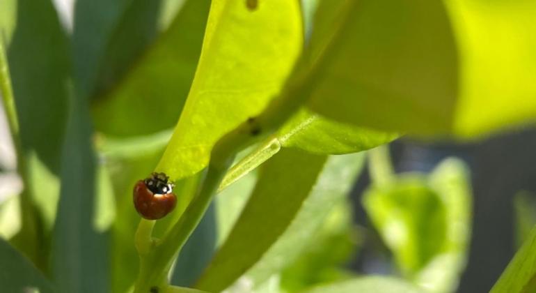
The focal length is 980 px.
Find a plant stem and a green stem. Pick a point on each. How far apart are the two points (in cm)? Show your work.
Plant stem: at (214, 182), depth ~ 9.9 cm
Green stem: at (145, 236), depth ~ 10.7 cm
Offset across the image ~ 1.0 cm
Depth offset = 10.7 - 9.9 = 0.8 cm
Distance = sqrt(offset across the image**2 + depth offset**2) = sqrt(1.0**2 + 0.8**2) = 1.3 cm
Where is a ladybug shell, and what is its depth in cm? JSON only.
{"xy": [152, 202], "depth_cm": 10.6}
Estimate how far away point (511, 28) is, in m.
0.077
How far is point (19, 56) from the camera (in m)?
0.131
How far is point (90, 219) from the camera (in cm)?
13.4
